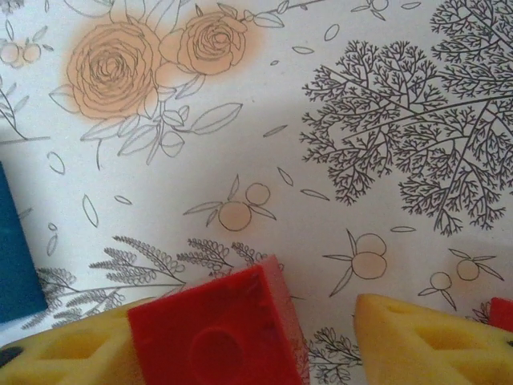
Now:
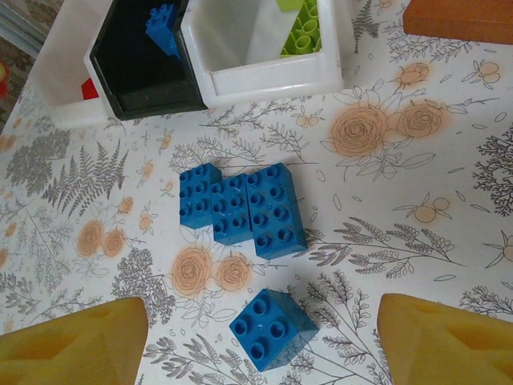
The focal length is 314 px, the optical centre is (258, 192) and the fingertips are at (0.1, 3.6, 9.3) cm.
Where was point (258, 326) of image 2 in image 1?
out of view
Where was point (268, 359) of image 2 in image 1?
out of view
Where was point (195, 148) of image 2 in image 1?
out of view
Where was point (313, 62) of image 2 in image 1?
out of view
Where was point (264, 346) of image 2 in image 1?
out of view
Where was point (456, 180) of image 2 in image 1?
[277, 148]
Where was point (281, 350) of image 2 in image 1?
out of view
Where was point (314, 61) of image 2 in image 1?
out of view
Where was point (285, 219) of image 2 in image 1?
out of view
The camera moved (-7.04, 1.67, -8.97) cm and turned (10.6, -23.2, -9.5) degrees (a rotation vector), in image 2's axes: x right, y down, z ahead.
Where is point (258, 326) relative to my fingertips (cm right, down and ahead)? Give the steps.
Same point in image 1: out of view, so can't triangulate
Estimated depth ≈ 17.6 cm
Right of the camera = (x - centre x) · depth / focal length = (258 - 258) · 17.6 / 314 = 0.0 cm
Down from the camera = (y - centre y) · depth / focal length = (326 - 192) · 17.6 / 314 = 7.5 cm
From the fingertips = (right, down, depth) - fingertips = (0.0, 7.5, 17.6) - (0.1, 3.6, 9.3) = (-0.1, 3.9, 8.3) cm
Between the fingers? no
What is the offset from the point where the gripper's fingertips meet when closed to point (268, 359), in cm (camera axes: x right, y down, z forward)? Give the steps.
Same point in image 1: out of view, so can't triangulate
Estimated depth ≈ 16.8 cm
Right of the camera = (x - centre x) · depth / focal length = (268 - 258) · 16.8 / 314 = 0.5 cm
Down from the camera = (y - centre y) · depth / focal length = (359 - 192) · 16.8 / 314 = 8.9 cm
From the fingertips = (right, down, depth) - fingertips = (0.5, 8.9, 16.8) - (0.1, 3.6, 9.3) = (0.4, 5.3, 7.5) cm
Between the fingers? no
